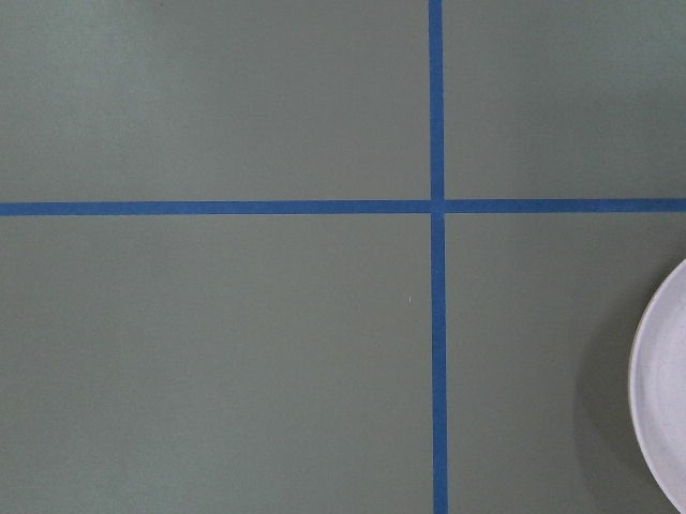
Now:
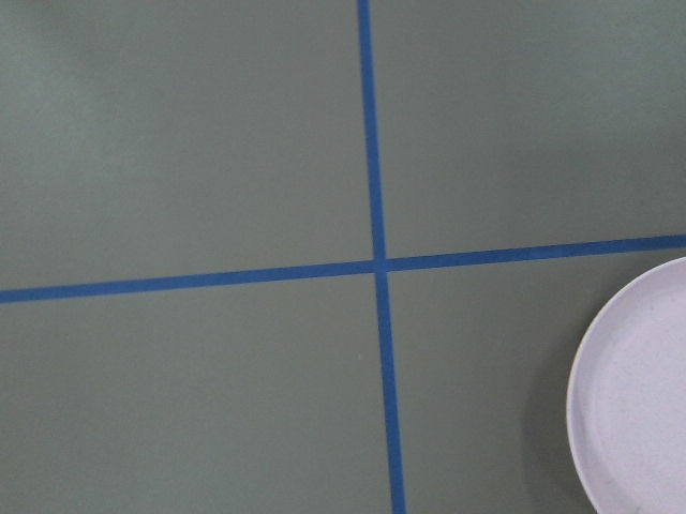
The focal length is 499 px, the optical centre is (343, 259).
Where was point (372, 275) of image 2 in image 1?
[429, 216]
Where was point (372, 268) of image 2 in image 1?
[429, 208]
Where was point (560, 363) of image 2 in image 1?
[621, 323]
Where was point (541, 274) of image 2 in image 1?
[610, 228]
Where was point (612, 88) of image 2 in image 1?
out of view
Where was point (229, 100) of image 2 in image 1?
[288, 18]
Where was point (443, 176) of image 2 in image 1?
[512, 115]
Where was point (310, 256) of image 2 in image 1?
[363, 191]
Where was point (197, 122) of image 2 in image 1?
[252, 40]
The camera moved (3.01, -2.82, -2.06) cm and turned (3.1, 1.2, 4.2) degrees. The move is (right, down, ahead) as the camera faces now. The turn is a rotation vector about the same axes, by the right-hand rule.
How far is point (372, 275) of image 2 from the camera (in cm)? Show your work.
Match in image 1: (429, 216)
Lens distortion: small
Without the rotation = (429, 216) rotated by (-3.1, -1.2, -4.2) degrees = (416, 237)
Parallax in x = 416 - 372 = 44 px
Pixels from centre = 416 - 343 = 73 px
Depth = (focal length · move right - pixels from centre · move ahead) / parallax = (499 · 3.01 - 73 · (-2.06)) / 44 = (1501.99 - (-150.38)) / 44 = 1652.37 / 44 = 37.6 cm
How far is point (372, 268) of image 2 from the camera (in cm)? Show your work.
Match in image 1: (429, 208)
Lens distortion: small
Without the rotation = (429, 208) rotated by (-3.1, -1.2, -4.2) degrees = (415, 230)
Parallax in x = 415 - 372 = 43 px
Pixels from centre = 415 - 343 = 72 px
Depth = (focal length · move right - pixels from centre · move ahead) / parallax = (499 · 3.01 - 72 · (-2.06)) / 43 = (1501.99 - (-148.32)) / 43 = 1650.31 / 43 = 38.4 cm
